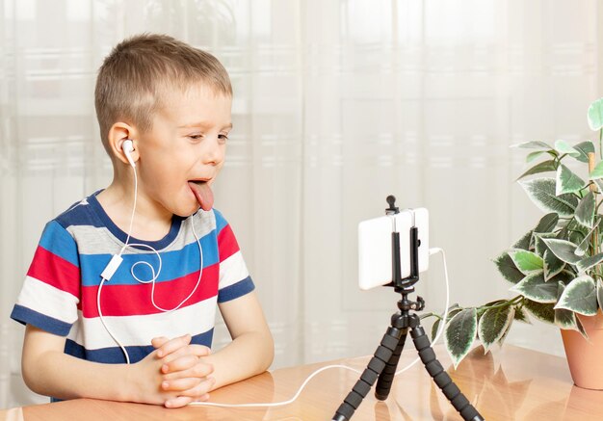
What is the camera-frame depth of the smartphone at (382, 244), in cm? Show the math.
Opposite edges: (385, 215), (385, 285)
Physical span across the view ≈ 5.8 cm
Apparent span = 285 - 215 = 70 px
Focal length ≈ 1510 px
Distance = focal length × physical span / apparent span = 1510 × 5.8 / 70 = 125.1 cm
